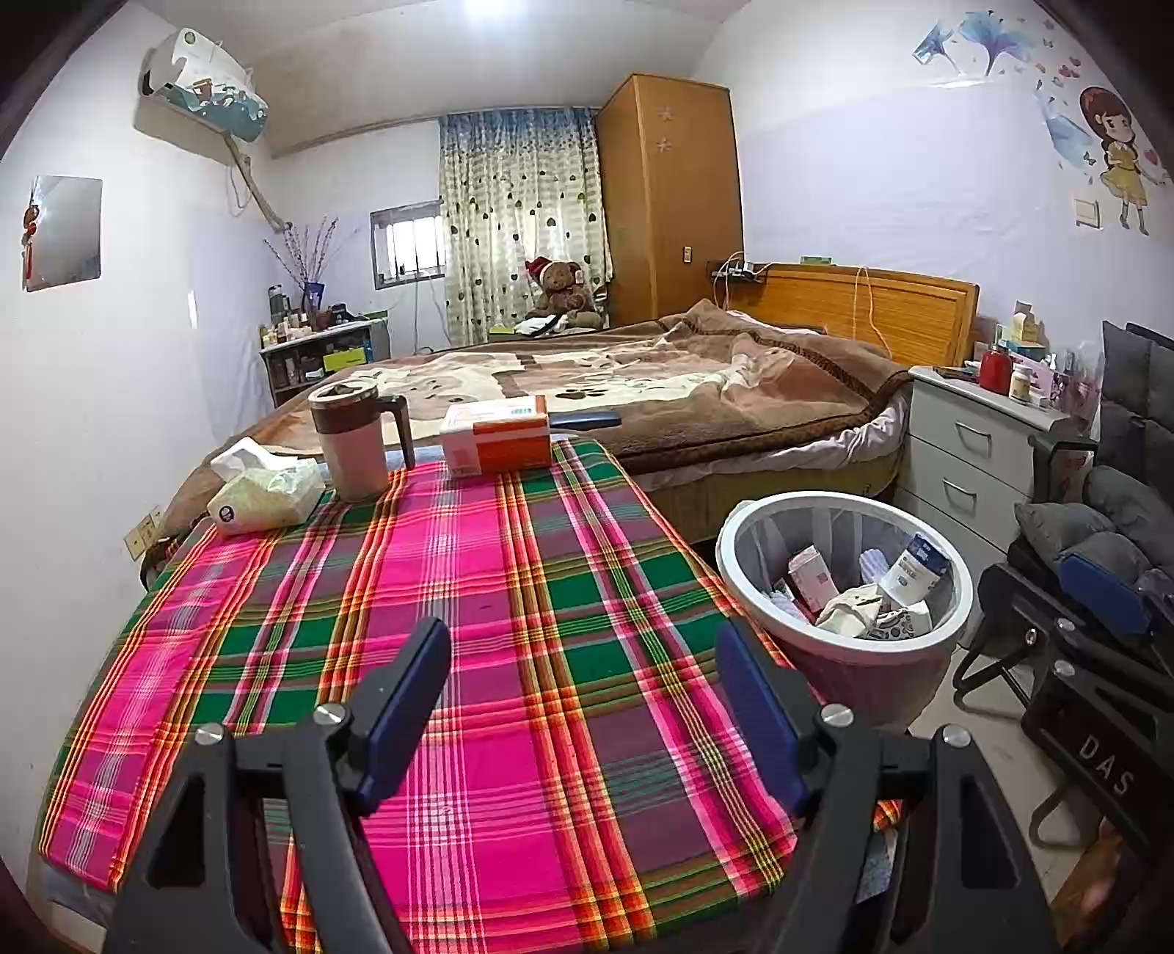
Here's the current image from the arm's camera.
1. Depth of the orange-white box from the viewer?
It's 508 mm away.
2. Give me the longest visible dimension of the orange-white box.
I'd say 128 mm.
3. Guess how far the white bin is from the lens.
Roughly 254 mm.
